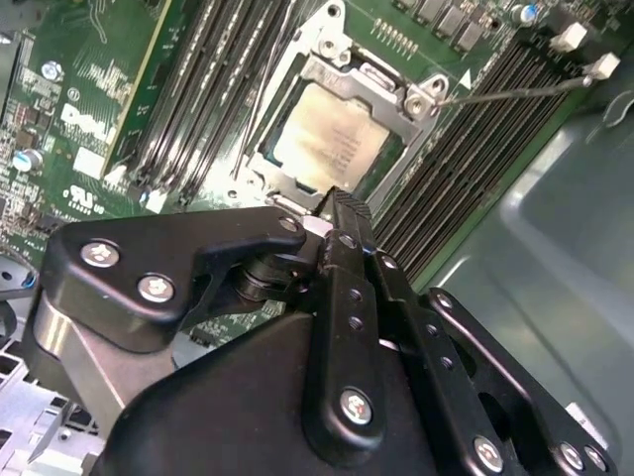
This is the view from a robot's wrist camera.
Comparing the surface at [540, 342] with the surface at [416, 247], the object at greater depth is the surface at [416, 247].
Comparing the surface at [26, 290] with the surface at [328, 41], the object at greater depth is the surface at [26, 290].
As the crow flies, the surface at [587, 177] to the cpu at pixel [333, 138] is 4 inches.
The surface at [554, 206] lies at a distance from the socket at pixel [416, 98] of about 3 inches.
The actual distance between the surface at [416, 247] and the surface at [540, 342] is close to 3 inches.
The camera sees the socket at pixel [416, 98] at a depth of 7 inches.
